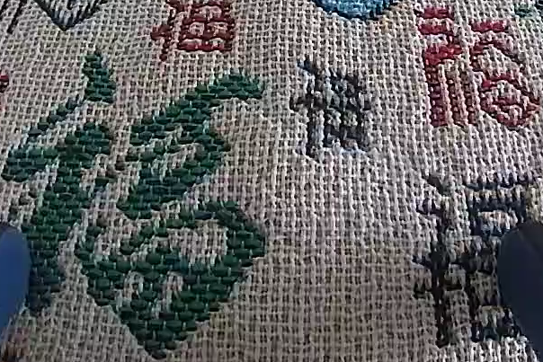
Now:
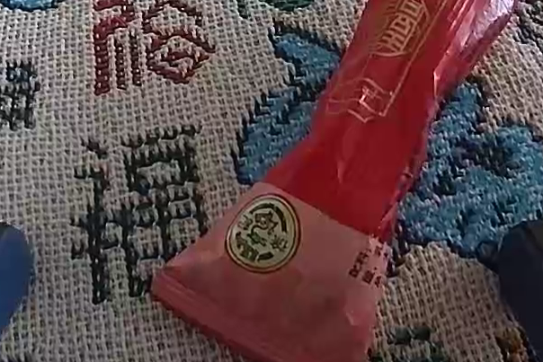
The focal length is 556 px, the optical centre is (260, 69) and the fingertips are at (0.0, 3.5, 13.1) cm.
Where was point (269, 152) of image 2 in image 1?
out of view
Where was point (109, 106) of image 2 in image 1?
[448, 141]
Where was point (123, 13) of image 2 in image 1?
[450, 44]
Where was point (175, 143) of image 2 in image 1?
[512, 192]
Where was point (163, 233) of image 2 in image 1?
[499, 281]
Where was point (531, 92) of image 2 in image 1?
out of view
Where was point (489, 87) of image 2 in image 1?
out of view
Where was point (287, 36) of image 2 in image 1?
out of view
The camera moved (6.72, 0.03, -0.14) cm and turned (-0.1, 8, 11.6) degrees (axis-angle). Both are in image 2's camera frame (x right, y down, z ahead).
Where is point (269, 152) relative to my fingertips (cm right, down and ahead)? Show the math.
Same point in image 1: out of view, so can't triangulate
Estimated depth ≈ 12.6 cm
Right of the camera = (x - centre x) · depth / focal length = (269 - 260) · 12.6 / 556 = 0.2 cm
Down from the camera = (y - centre y) · depth / focal length = (152 - 69) · 12.6 / 556 = 1.9 cm
From the fingertips = (right, down, depth) - fingertips = (0.2, 1.9, 12.6) - (0.0, 3.5, 13.1) = (0.2, -1.6, -0.5) cm
Between the fingers? maybe
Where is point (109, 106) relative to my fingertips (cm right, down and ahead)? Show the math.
Same point in image 1: (448, 141)
Lens distortion: small
Corrected for the turn = (448, 141) rotated by (0.1, -8, -11.6) degrees = (375, 107)
Parallax in x = 375 - 109 = 266 px
Pixels from centre = 375 - 260 = 115 px
Depth = (focal length · move right - pixels from centre · move ahead) / parallax = (556 · 6.72 - 115 · (-0.14)) / 266 = (3736.32 - (-16.1)) / 266 = 3752.42 / 266 = 14.1 cm
Right of the camera ≈ -4.0 cm
Down from the camera ≈ 1.0 cm
From the fingertips = (right, down, depth) - fingertips = (-4.0, 1.0, 14.1) - (0.0, 3.5, 13.1) = (-4.0, -2.5, 1.0) cm
Between the fingers? no
